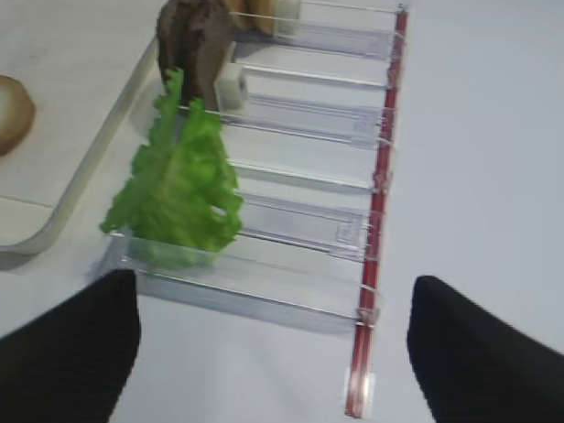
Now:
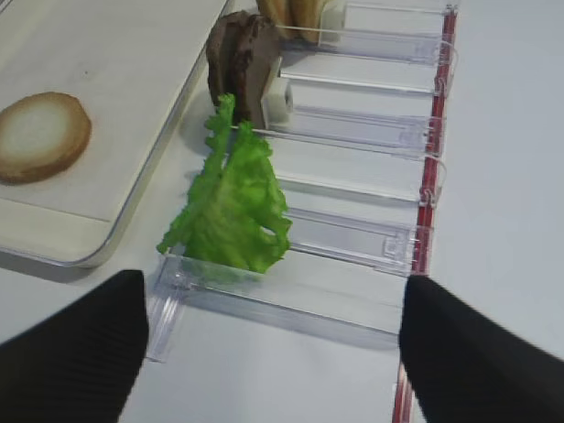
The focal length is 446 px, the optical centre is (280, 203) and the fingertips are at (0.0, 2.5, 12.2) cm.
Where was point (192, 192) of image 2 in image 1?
[137, 163]
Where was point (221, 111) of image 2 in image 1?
[169, 84]
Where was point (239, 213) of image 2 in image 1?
[188, 192]
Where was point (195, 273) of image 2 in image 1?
[143, 259]
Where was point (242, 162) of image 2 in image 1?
[191, 138]
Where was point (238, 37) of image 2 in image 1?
[189, 16]
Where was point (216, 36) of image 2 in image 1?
[167, 14]
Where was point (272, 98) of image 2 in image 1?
[225, 82]
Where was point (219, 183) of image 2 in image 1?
[167, 163]
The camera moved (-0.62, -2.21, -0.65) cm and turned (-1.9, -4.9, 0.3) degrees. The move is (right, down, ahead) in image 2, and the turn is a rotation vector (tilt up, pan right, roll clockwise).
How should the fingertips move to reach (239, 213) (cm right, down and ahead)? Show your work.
In image 1: (188, 192)
Lens distortion: small
Corrected for the turn = (188, 192) rotated by (1.9, 4.9, -0.3) degrees = (227, 178)
Parallax in y = 178 - 213 = -35 px
Pixels from centre = 178 - 203 = -25 px
Depth = (focal length * move down - pixels from centre * move ahead) / parallax = (446 * (-2.21) - (-25) * (-0.65)) / (-35) = (-985.66 - 16.25) / (-35) = -1001.91 / (-35) = 28.6 cm
Right of the camera = (x - centre x) * depth / focal length = (239 - 280) * 28.6 / 446 = -2.6 cm
Down from the camera = (y - centre y) * depth / focal length = (213 - 203) * 28.6 / 446 = 0.6 cm
From the fingertips = (right, down, depth) - fingertips = (-2.6, 0.6, 28.6) - (0.0, 2.5, 12.2) = (-2.6, -1.9, 16.4) cm
Between the fingers? no
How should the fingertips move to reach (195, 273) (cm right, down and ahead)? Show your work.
In image 1: (143, 259)
Lens distortion: small
Corrected for the turn = (143, 259) rotated by (1.9, 4.9, -0.3) degrees = (184, 244)
Parallax in y = 244 - 273 = -29 px
Pixels from centre = 244 - 203 = 41 px
Depth = (focal length * move down - pixels from centre * move ahead) / parallax = (446 * (-2.21) - 41 * (-0.65)) / (-29) = (-985.66 - (-26.65)) / (-29) = -959.01 / (-29) = 33.1 cm
Right of the camera = (x - centre x) * depth / focal length = (195 - 280) * 33.1 / 446 = -6.3 cm
Down from the camera = (y - centre y) * depth / focal length = (273 - 203) * 33.1 / 446 = 5.2 cm
From the fingertips = (right, down, depth) - fingertips = (-6.3, 5.2, 33.1) - (0.0, 2.5, 12.2) = (-6.3, 2.7, 20.9) cm
Between the fingers? no
